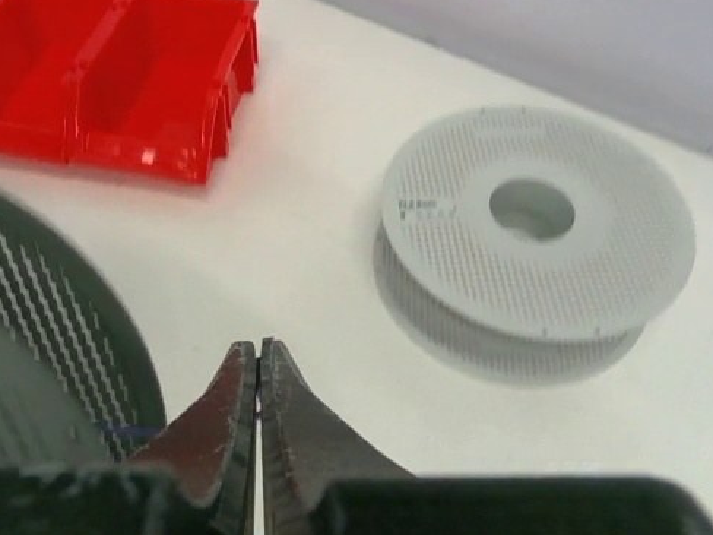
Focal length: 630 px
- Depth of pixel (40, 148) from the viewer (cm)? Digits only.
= 49.4
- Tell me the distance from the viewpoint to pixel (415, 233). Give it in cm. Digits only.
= 41.8
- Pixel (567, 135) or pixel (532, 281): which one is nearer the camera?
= pixel (532, 281)
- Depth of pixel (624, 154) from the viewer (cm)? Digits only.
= 46.8
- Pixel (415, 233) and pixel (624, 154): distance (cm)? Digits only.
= 16.5
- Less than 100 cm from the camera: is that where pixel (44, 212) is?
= yes
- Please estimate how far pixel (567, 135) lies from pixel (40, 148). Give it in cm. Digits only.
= 41.2
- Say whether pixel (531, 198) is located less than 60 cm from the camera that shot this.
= yes
